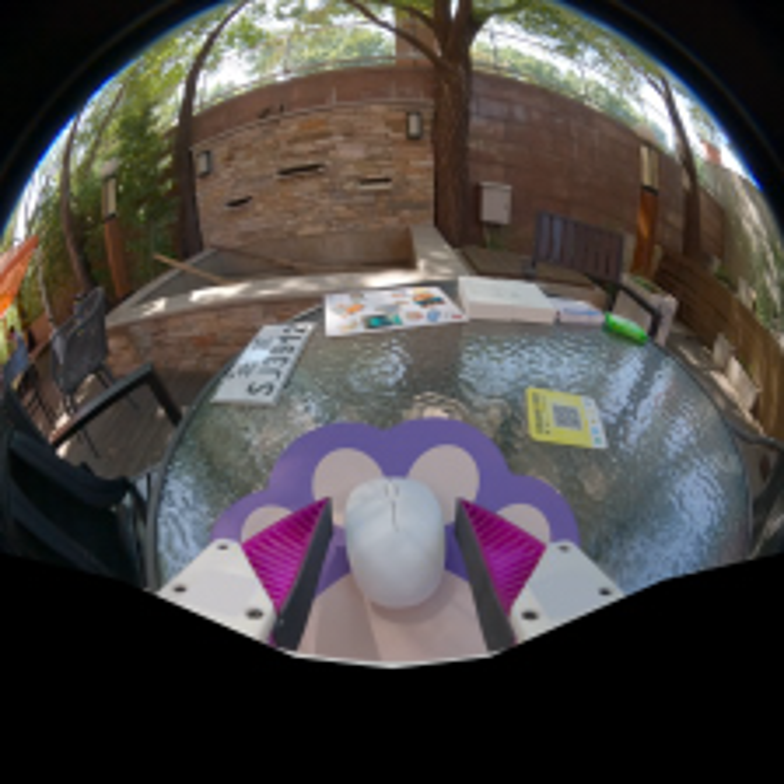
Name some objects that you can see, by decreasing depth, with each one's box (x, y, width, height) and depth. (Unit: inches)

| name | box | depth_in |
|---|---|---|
| gray electrical box | [480, 182, 31, 42] | 100.5 |
| black patio chair | [522, 214, 140, 126] | 42.7 |
| colorful sticker sheet | [326, 287, 140, 49] | 18.5 |
| white box | [458, 276, 98, 50] | 17.5 |
| green marker | [606, 312, 42, 31] | 17.0 |
| yellow QR code card | [525, 388, 81, 60] | 11.1 |
| white computer mouse | [343, 480, 101, 129] | 5.9 |

